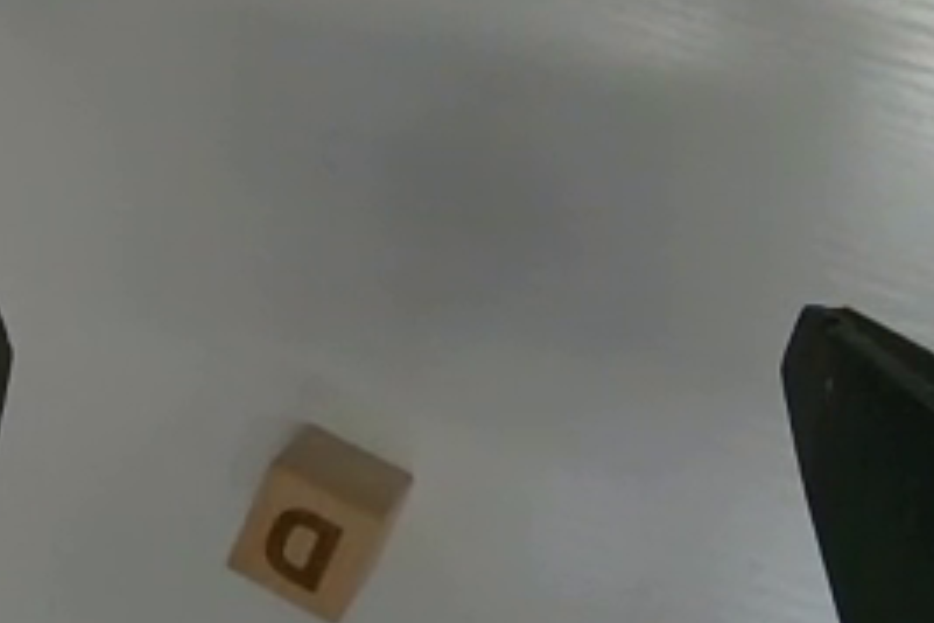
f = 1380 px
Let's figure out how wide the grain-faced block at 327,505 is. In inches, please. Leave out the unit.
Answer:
1.2
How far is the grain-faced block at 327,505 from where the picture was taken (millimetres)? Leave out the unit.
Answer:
316
